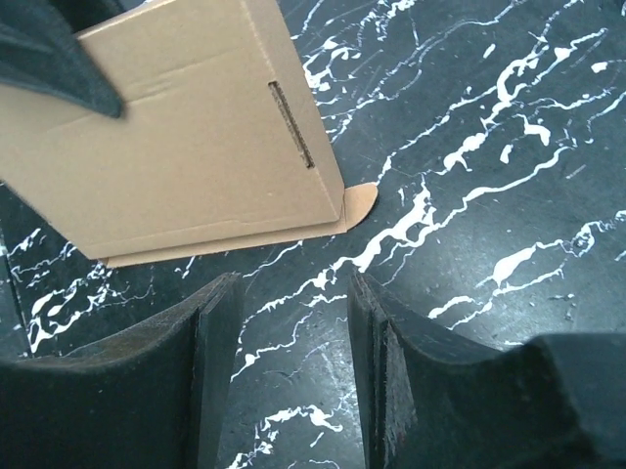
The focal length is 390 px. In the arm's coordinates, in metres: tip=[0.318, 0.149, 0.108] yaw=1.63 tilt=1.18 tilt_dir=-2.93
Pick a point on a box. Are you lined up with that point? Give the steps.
Box: at (216, 161)
Going straight down, the gripper lands at: (351, 304)
Gap right in the image ~ -0.054 m
Gap up in the image ~ 0.070 m
Image right, in the arm's axes = (cos(yaw), sin(yaw)) = (cos(1.63), sin(1.63)) = (-0.059, 0.998)
Image up, in the arm's axes = (-sin(yaw), cos(yaw)) = (-0.998, -0.059)
Move = gap right * image right + gap up * image up = -0.054 * (-0.059, 0.998) + 0.070 * (-0.998, -0.059) = (-0.067, -0.058) m
Goal = tip + move = (0.318, 0.149) + (-0.067, -0.058) = (0.251, 0.091) m
Length of the move = sqrt((-0.067)**2 + (-0.058)**2) = 0.089 m
Lined up (within 0.02 m)? 0.089 >= 0.02, so no
